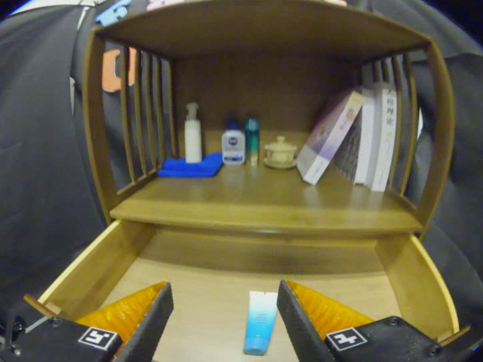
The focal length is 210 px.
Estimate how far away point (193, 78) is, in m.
0.493
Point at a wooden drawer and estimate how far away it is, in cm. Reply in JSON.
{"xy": [376, 274], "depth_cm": 29.6}
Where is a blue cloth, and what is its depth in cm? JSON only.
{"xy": [178, 168], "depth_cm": 48.6}
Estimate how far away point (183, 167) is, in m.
0.486
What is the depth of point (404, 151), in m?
0.294
